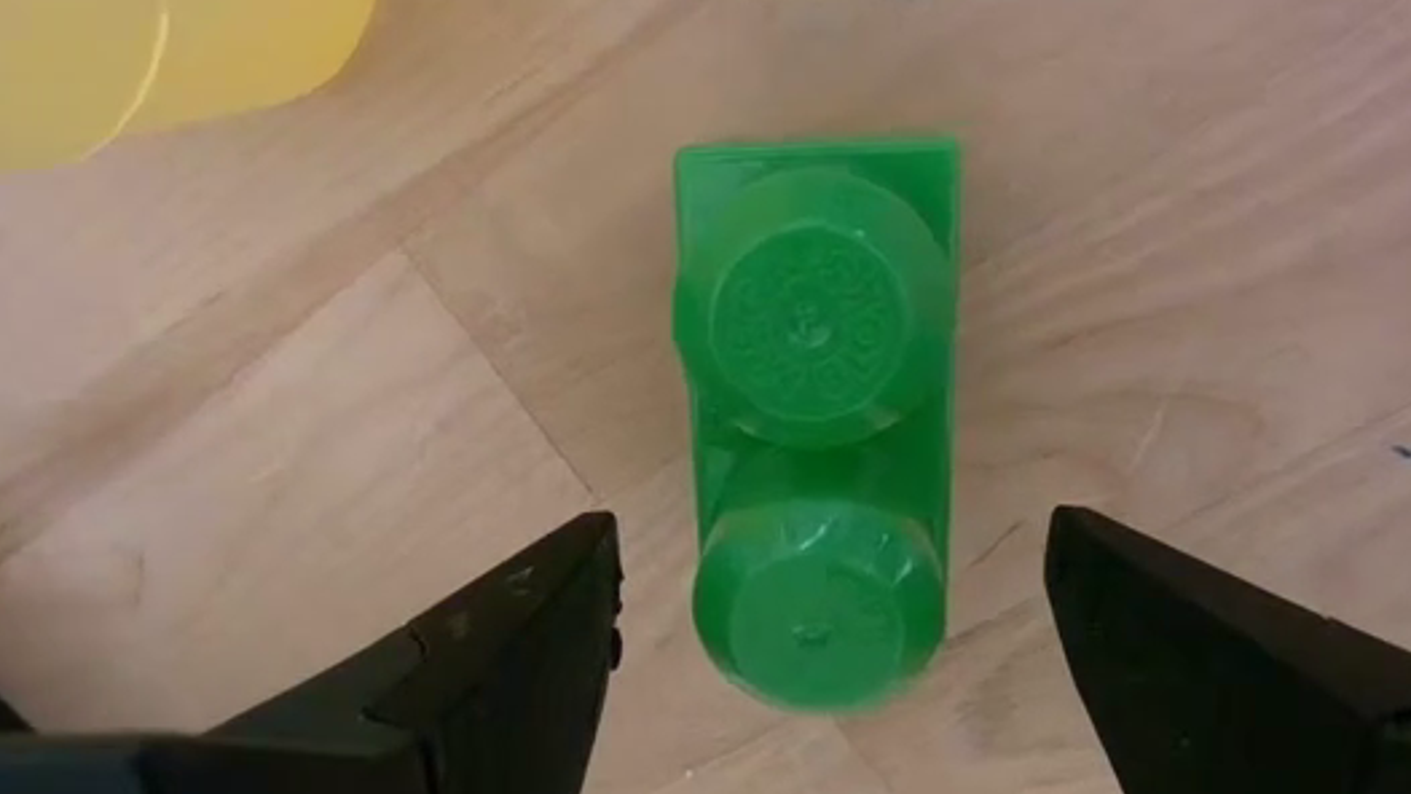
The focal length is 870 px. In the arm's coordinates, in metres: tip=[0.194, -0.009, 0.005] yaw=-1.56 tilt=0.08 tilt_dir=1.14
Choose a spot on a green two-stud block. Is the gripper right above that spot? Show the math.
Green two-stud block: at (816, 422)
Going straight down, the gripper lands at: (827, 554)
Gap right in the image ~ -0.002 m
Gap up in the image ~ 0.025 m
Image right, in the arm's axes = (cos(yaw), sin(yaw)) = (cos(-1.56), sin(-1.56)) = (0.011, -1.000)
Image up, in the arm's axes = (-sin(yaw), cos(yaw)) = (1.000, 0.011)
Move = gap right * image right + gap up * image up = -0.002 * (0.011, -1.000) + 0.025 * (1.000, 0.011) = (0.025, 0.002) m
New position = tip + move = (0.194, -0.009) + (0.025, 0.002) = (0.219, -0.007) m
Length of the move = sqrt(0.025**2 + 0.002**2) = 0.025 m
Lined up (within 0.02 m)? 0.025 >= 0.02, so no
